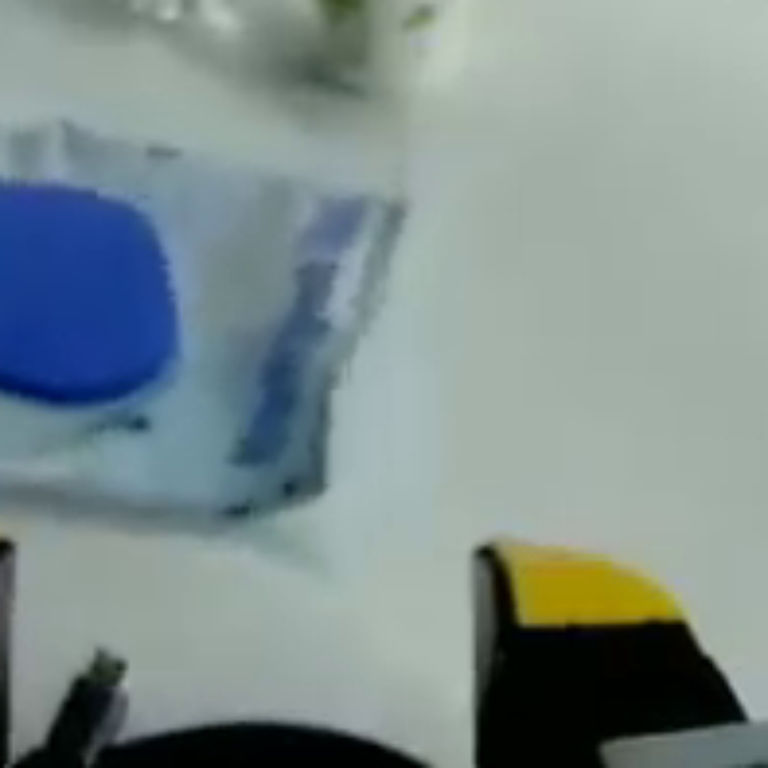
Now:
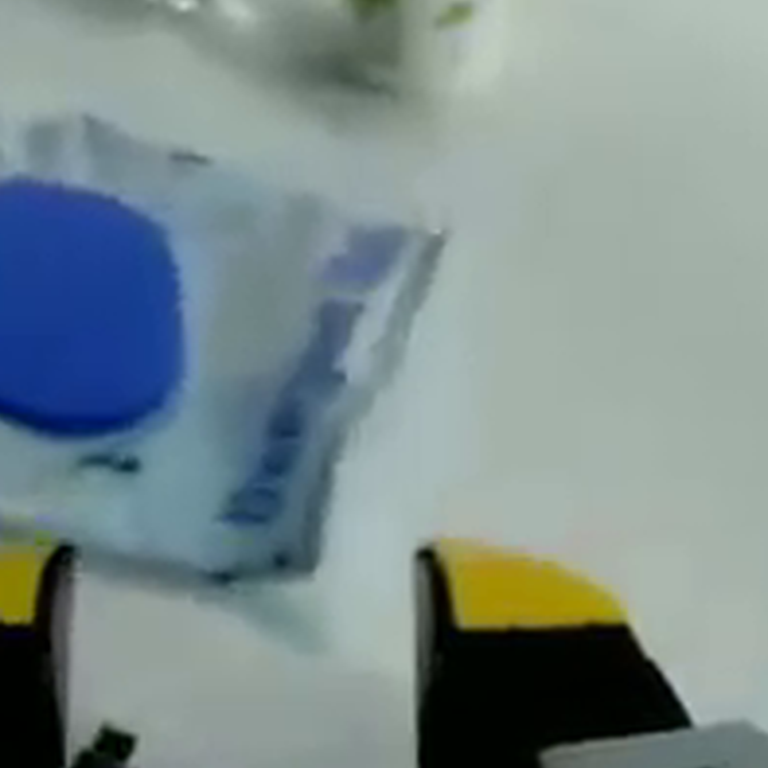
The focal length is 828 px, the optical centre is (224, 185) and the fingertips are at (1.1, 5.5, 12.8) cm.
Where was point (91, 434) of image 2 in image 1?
[96, 403]
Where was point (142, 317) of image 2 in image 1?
[135, 296]
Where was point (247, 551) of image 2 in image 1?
[258, 486]
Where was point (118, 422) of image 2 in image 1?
[121, 391]
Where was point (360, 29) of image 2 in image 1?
[331, 33]
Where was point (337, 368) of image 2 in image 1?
[322, 317]
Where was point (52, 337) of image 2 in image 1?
[51, 319]
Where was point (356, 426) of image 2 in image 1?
[345, 366]
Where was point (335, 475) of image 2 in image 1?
[331, 409]
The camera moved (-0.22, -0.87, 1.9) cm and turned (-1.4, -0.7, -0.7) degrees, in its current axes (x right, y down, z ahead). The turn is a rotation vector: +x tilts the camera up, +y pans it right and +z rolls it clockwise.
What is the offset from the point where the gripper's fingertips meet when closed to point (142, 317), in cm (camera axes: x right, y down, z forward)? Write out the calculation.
Match in image 1: (135, 296)
Lens distortion: small
With the camera's turn undone = (135, 296) rotated by (1.4, 0.7, 0.7) degrees = (144, 274)
Disparity in y = 274 - 317 = -43 px
Pixels from centre = 274 - 185 = 89 px
Depth = (focal length × move down - pixels from centre × move ahead) / disparity = (828 × (-0.87) - 89 × 1.9) / (-43) = (-720.36 - 169.1) / (-43) = -889.46 / (-43) = 20.7 cm
Right of the camera = (x - centre x) × depth / focal length = (142 - 224) × 20.7 / 828 = -2.0 cm
Down from the camera = (y - centre y) × depth / focal length = (317 - 185) × 20.7 / 828 = 3.3 cm
Offset = (right, down, depth) - fingertips = (-2.0, 3.3, 20.7) - (1.1, 5.5, 12.8) = (-3.1, -2.2, 7.9) cm
Between the fingers? no
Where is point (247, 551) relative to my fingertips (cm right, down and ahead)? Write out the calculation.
Match in image 1: (258, 486)
Lens distortion: too large to triangulate
Estimated depth ≈ 15.7 cm
Right of the camera ≈ 0.5 cm
Down from the camera ≈ 7.5 cm
Offset = (right, down, depth) - fingertips = (0.5, 7.5, 15.7) - (1.1, 5.5, 12.8) = (-0.6, 2.0, 2.9) cm
Between the fingers? no
